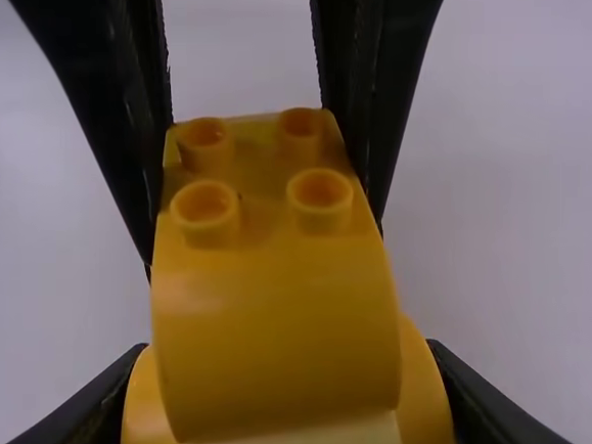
Relative to the camera, the spot at column 473, row 43 sits at a depth of 21.7 cm.
Relative to the camera, the spot at column 476, row 143 sits at a depth of 16.8 cm.
Relative to the camera, the spot at column 59, row 408 sits at a depth of 6.4 cm.
Relative to the camera, the spot at column 84, row 284 sits at a depth of 13.0 cm.
Relative to the camera, the spot at column 505, row 162 sits at a depth of 16.1 cm.
Relative to the camera, the spot at column 563, row 246 sits at a depth of 13.5 cm.
